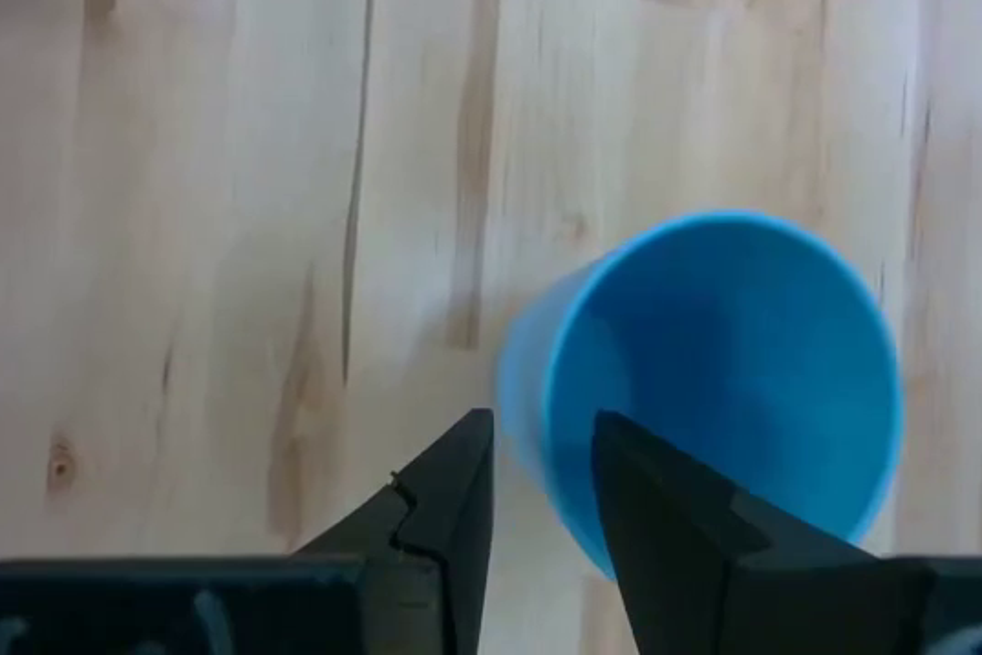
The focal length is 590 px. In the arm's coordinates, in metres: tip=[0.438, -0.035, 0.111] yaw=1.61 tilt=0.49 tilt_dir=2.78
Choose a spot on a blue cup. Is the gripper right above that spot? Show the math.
Blue cup: at (712, 333)
Spot straight below the gripper: (464, 413)
Error right in the picture ≈ 0.060 m
Error up in the picture ≈ 0.023 m
Picture right, in the arm's axes = (cos(yaw), sin(yaw)) = (cos(1.61), sin(1.61)) = (-0.039, 0.999)
Picture up, in the arm's axes = (-sin(yaw), cos(yaw)) = (-0.999, -0.039)
Move = error right × picture right + error up × picture up = 0.060 × (-0.039, 0.999) + 0.023 × (-0.999, -0.039) = (-0.025, 0.059) m
Target = tip + move = (0.438, -0.035) + (-0.025, 0.059) = (0.413, 0.024) m
Length of the move = √((-0.025)² + 0.059²) = 0.064 m
Lined up (within 0.02 m)? 0.064 ≥ 0.02, so no
